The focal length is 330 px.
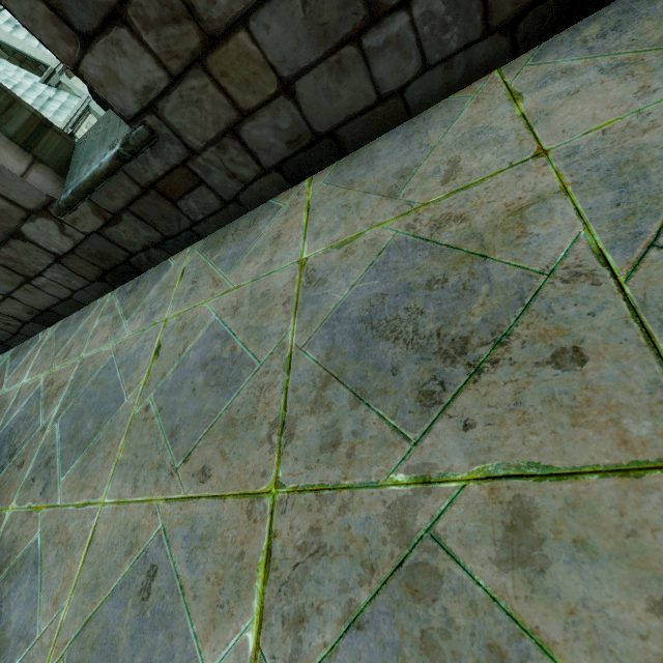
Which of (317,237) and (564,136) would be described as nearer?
(564,136)

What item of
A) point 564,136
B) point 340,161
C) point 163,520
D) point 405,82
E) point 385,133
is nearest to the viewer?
point 564,136

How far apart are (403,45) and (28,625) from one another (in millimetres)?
3544

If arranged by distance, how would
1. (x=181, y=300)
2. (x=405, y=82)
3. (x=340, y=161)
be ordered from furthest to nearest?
(x=181, y=300), (x=340, y=161), (x=405, y=82)

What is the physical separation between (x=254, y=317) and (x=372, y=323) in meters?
0.77

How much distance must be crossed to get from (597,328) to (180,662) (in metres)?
1.81

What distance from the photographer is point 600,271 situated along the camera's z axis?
3.44 ft

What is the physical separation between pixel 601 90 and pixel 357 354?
1463 millimetres

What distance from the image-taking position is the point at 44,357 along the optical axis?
139 inches

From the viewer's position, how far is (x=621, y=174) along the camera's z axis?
1152 mm

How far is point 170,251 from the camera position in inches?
113

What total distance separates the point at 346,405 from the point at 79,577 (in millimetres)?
1691

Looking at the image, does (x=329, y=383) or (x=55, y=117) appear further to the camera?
(x=55, y=117)

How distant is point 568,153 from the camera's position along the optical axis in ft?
4.26

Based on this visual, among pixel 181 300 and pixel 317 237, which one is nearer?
pixel 317 237

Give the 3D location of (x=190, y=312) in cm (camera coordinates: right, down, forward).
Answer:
(-99, -13, 231)

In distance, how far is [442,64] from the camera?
1.74m

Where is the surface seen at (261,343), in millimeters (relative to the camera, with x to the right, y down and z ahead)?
(-371, 63, 1758)

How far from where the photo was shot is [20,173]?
2264 mm

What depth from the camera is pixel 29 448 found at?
2.70m

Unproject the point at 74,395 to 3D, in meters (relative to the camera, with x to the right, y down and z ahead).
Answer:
(-2.10, 0.52, 2.70)

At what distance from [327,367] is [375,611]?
2.73 feet

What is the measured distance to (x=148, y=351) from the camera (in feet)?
7.78
